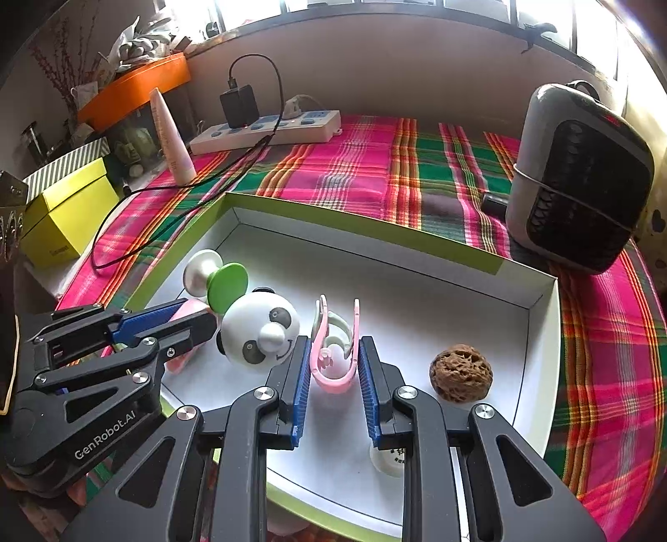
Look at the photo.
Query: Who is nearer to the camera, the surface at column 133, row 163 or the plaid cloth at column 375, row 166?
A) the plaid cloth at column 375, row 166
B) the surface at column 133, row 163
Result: A
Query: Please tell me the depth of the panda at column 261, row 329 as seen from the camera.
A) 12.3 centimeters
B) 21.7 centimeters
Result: A
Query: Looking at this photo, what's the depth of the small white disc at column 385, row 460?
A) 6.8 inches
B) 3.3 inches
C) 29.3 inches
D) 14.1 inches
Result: B
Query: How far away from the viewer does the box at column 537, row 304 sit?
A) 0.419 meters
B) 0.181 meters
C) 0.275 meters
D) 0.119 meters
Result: D
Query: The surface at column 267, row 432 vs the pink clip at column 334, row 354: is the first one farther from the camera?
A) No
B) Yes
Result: A
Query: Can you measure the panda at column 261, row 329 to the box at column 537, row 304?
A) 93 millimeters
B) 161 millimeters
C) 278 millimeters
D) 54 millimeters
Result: B
